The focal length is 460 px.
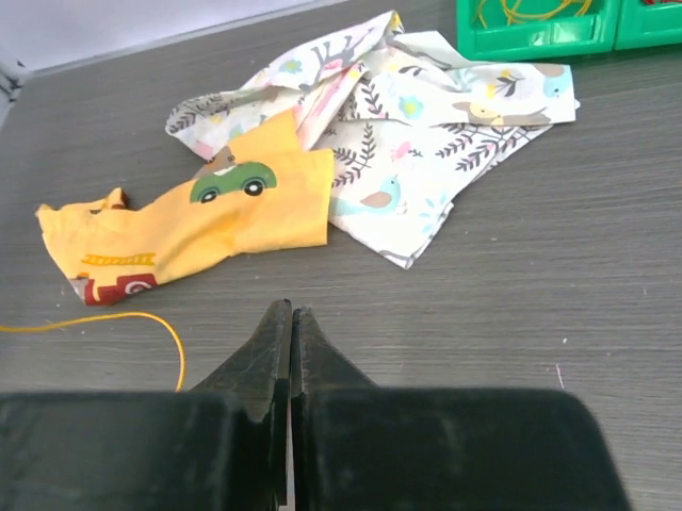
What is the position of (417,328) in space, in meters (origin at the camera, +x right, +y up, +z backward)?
(0.058, -0.056, -0.361)

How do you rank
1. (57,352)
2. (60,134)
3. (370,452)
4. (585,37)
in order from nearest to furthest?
(370,452) → (585,37) → (57,352) → (60,134)

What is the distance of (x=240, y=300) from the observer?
0.414 m

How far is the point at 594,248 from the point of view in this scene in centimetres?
35.3

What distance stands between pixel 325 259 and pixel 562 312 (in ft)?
0.616

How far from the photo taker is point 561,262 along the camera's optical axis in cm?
35.5

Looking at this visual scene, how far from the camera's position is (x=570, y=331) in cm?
33.2

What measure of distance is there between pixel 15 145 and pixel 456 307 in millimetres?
656

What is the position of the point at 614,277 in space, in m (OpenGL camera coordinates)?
(0.192, -0.016, -0.341)

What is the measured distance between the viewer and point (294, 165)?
0.421 metres

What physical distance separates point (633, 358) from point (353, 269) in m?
0.206

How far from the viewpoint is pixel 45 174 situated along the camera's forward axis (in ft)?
1.898

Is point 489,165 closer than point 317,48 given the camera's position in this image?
Yes

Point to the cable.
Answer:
(68,318)

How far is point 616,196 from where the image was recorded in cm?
36.5

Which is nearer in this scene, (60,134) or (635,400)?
(635,400)

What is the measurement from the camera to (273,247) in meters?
0.414

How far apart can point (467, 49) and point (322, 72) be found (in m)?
0.136
